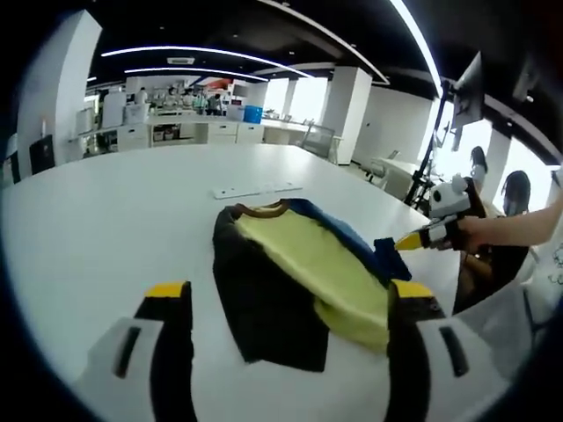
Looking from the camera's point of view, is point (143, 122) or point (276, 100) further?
point (276, 100)

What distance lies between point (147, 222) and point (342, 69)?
4.94 m

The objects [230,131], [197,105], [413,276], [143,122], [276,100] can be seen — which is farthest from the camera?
[276,100]

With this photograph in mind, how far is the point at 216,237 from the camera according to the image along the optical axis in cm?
30.0

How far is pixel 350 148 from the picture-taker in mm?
4397

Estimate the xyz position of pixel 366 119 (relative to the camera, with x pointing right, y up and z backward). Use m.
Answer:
(2.201, 2.469, -4.478)

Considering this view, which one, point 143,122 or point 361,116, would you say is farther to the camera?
point 361,116

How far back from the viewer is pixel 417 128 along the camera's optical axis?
139.69 inches

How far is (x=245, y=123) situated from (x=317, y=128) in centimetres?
127.4

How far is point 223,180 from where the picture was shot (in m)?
0.54

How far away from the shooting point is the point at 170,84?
164.30 inches

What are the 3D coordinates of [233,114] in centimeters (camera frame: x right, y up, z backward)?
(-86.6, 144.9, -257.6)

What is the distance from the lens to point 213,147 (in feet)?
2.90

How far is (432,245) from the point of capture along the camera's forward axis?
0.26m

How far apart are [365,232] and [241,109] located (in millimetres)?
2723

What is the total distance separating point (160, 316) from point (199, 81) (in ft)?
23.12

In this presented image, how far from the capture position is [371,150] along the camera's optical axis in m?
4.59

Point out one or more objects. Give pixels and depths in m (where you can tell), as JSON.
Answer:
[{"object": "big white table", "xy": [106, 219]}, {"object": "garment", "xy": [296, 281], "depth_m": 0.250}]
